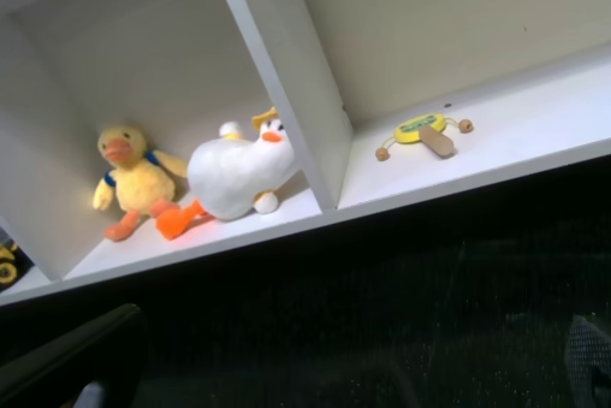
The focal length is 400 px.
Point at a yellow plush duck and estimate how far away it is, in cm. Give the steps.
Position in the image: (137, 181)
Edges: (136, 227), (143, 136)
Span in the image = √((143 - 136)² + (227 - 136)²) = 91 px
Real span ≈ 10.9 cm
Distance from the camera = focal length · real span / span in the image = 400 · 10.9 / 91 = 47.9 cm
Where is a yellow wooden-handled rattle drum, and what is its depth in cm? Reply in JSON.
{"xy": [421, 129], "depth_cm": 37.1}
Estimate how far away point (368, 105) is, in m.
0.479
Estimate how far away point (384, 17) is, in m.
0.427
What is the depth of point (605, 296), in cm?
26.6
